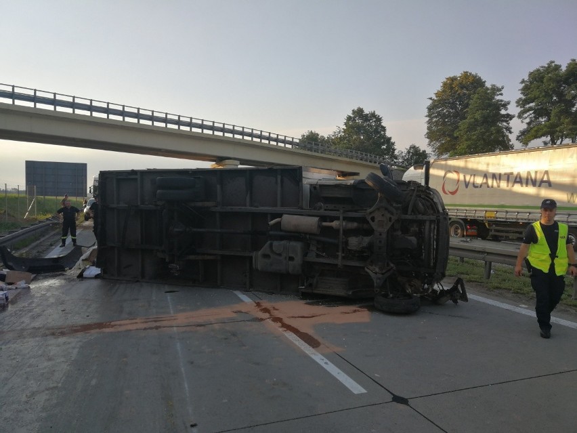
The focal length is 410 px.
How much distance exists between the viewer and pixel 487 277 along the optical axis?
8.66m

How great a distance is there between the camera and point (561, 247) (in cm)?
524

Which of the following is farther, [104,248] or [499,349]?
[104,248]

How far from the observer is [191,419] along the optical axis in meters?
3.18

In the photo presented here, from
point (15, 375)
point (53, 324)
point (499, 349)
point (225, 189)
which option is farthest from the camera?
point (225, 189)

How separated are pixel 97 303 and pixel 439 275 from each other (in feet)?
18.4

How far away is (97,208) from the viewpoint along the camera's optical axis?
9055 millimetres

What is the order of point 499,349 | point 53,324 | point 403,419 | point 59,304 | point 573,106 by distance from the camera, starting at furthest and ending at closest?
point 573,106 > point 59,304 > point 53,324 > point 499,349 > point 403,419

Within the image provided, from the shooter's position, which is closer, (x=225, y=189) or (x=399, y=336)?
(x=399, y=336)

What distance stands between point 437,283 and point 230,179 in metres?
4.30

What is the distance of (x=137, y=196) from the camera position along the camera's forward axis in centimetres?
875

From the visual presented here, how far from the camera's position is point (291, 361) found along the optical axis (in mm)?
4355

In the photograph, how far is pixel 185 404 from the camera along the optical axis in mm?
3402

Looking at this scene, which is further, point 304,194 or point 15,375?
point 304,194

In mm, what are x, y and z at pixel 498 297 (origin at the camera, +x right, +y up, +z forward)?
(3877, -1486, 7508)

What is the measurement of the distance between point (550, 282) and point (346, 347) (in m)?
2.84

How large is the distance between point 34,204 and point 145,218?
89.2 feet

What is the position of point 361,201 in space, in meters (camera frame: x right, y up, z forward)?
(1.25, 0.26, 7.00)

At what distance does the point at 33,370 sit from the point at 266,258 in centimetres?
397

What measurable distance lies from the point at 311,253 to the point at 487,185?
52.7 feet

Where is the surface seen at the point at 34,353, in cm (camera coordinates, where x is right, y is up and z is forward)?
(-284, -153, 455)

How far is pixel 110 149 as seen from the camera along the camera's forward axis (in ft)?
103

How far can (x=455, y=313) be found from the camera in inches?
248
